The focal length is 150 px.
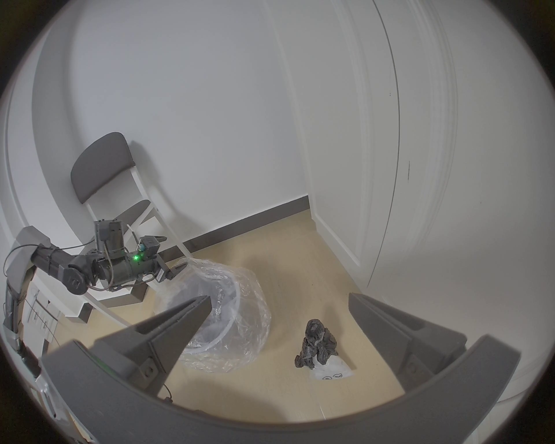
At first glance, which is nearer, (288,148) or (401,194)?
(401,194)

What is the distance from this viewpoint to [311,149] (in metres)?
0.421

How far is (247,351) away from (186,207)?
718 mm

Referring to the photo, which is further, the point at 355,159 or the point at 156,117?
the point at 156,117

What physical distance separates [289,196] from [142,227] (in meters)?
0.887

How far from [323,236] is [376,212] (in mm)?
420

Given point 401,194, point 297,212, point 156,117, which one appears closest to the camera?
point 401,194

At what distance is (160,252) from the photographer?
0.797m

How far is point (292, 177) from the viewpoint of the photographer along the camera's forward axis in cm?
78.0

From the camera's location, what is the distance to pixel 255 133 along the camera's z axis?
2.028ft

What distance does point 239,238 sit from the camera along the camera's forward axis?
860mm

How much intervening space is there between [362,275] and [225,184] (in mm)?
692

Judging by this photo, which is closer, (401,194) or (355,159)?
(401,194)

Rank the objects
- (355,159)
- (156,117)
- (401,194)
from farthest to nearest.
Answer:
(156,117), (355,159), (401,194)

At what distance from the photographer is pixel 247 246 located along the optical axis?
79.0 cm

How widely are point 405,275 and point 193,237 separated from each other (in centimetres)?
94.8

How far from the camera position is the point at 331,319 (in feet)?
1.341

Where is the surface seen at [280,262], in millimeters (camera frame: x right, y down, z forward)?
(13, 175, 654)

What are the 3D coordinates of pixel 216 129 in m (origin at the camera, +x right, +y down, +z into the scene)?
(-0.270, -0.411, 0.563)

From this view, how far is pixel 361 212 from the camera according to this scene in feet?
0.985

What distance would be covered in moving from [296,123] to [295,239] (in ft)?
1.683

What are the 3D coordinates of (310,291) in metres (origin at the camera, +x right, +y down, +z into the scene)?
(0.121, 0.250, 0.508)

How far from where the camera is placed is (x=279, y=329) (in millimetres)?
424
